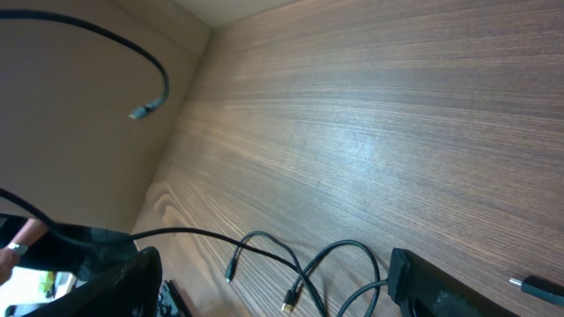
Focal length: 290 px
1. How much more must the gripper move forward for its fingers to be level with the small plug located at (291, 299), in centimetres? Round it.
22 cm
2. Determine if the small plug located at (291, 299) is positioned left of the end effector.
no
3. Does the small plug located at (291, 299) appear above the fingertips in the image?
no
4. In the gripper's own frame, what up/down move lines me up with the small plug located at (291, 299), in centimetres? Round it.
29 cm down
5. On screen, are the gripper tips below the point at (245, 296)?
no
